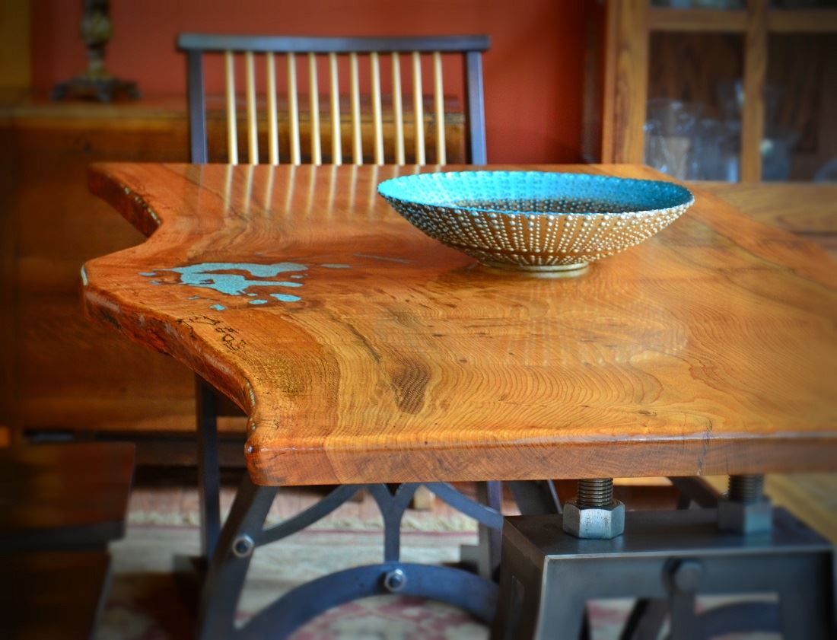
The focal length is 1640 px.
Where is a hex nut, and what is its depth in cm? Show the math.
Location: (594, 520)
Edge pixels: (563, 520), (625, 520)
Size in pixels = 625 - 563 = 62 px
Real size ≈ 6.3 cm
Distance = focal length * real size / size in pixels = 1640 * 6.3 / 62 = 166.6 cm
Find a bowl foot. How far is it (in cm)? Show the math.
Location: (536, 267)
Edge pixels: (482, 262), (585, 268)
Size in pixels = sqrt((585 - 482)^2 + (268 - 262)^2) = 103 px
Real size ≈ 12.0 cm
Distance = focal length * real size / size in pixels = 1640 * 12.0 / 103 = 191.1 cm
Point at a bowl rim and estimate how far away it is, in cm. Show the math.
Location: (520, 211)
Edge pixels: (377, 189), (693, 196)
Size in pixels = sqrt((693 - 377)^2 + (196 - 189)^2) = 316 px
Real size ≈ 39.2 cm
Distance = focal length * real size / size in pixels = 1640 * 39.2 / 316 = 203.4 cm
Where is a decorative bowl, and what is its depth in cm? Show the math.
Location: (536, 213)
Edge pixels: (380, 193), (679, 216)
Size in pixels = sqrt((679 - 380)^2 + (216 - 193)^2) = 300 px
Real size ≈ 35.0 cm
Distance = focal length * real size / size in pixels = 1640 * 35.0 / 300 = 191.3 cm
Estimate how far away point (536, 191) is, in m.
2.174
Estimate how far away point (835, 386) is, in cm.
105.5
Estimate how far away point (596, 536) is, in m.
1.680
